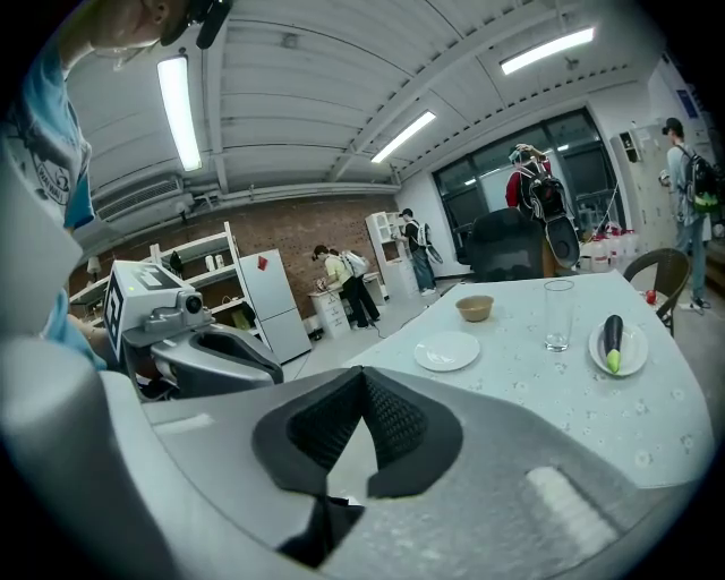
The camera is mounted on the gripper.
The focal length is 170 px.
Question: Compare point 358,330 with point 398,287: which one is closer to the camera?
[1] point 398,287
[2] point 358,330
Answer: [2]

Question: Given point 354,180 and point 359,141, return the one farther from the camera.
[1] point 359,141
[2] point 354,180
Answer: [2]

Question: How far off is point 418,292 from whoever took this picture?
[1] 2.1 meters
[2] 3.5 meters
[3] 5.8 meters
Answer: [2]

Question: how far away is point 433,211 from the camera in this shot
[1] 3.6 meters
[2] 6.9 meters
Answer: [1]

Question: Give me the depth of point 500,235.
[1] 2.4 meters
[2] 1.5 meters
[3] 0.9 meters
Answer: [3]

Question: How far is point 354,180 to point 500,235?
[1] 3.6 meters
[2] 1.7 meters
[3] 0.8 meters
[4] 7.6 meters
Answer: [1]

